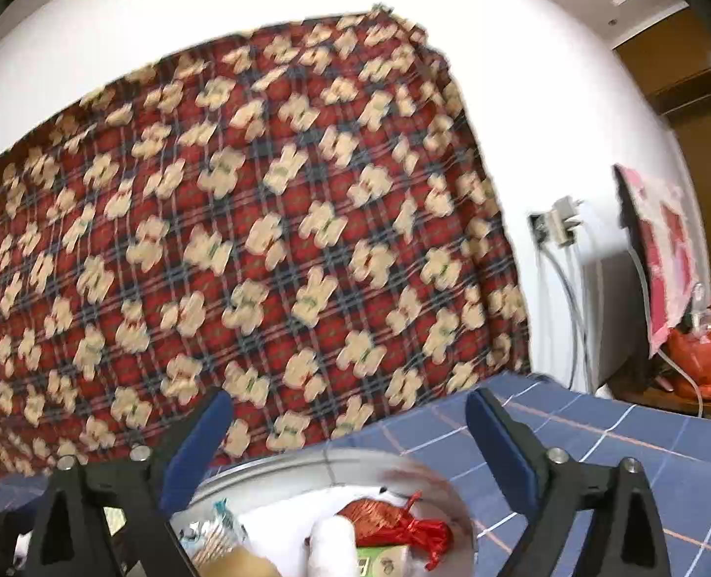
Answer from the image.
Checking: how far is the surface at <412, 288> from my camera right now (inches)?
Approx. 19.5 in
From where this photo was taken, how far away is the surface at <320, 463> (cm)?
Approx. 28.5 cm
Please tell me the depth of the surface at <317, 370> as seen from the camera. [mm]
Approx. 451 mm
